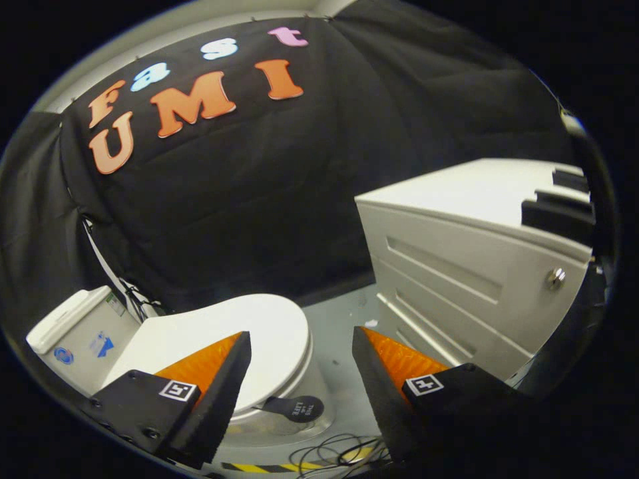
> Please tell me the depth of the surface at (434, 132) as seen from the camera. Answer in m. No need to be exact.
0.90 meters
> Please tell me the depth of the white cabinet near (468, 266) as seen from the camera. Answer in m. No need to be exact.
0.20 meters
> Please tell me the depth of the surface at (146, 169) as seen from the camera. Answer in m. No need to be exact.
0.77 meters
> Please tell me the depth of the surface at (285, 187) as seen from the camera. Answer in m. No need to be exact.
0.96 meters
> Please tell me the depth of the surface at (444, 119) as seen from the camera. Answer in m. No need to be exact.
0.85 meters
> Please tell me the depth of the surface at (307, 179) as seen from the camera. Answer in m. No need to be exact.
0.97 meters
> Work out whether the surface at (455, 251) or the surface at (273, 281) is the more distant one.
the surface at (273, 281)
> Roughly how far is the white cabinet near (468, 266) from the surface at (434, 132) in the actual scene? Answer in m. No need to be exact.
1.07 meters
